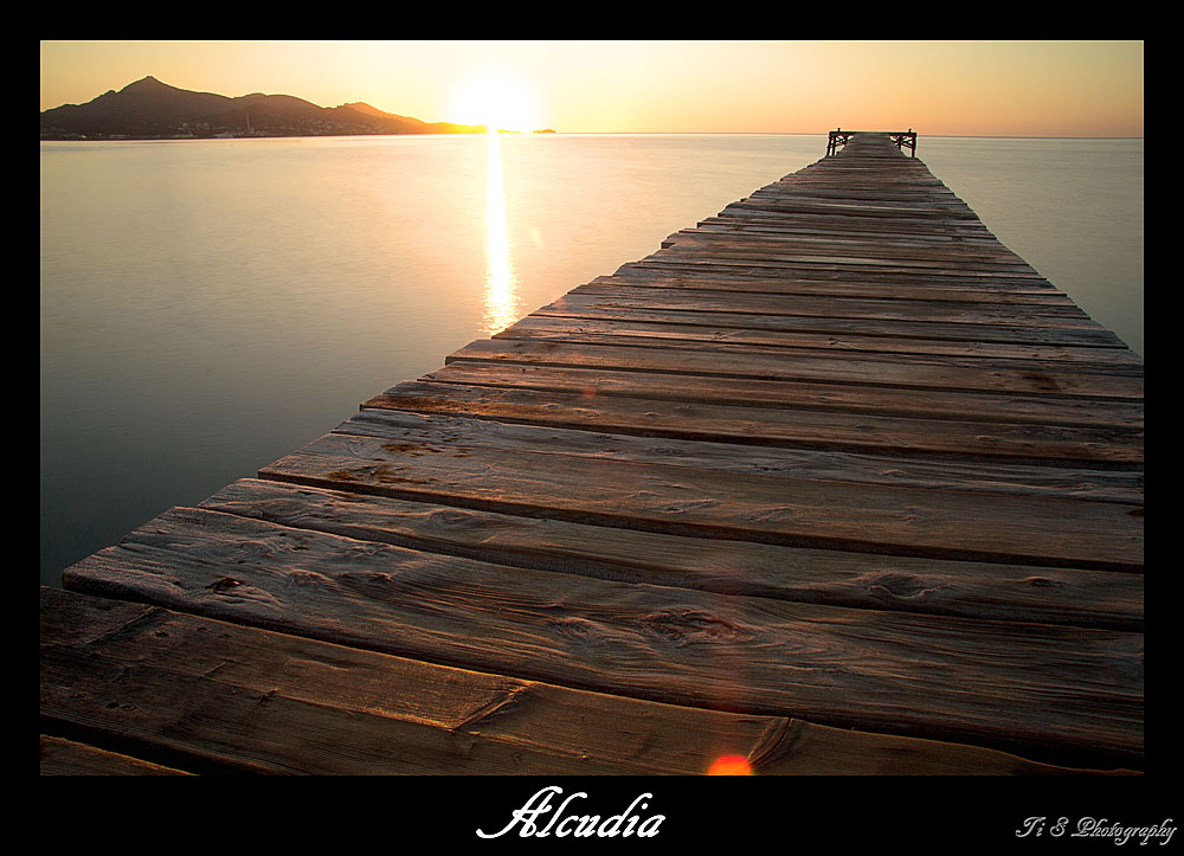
How far is the weathered wood plank seen at (648, 634) from where the picture was taken? Report lengths in centimeters. Number only.
104.3

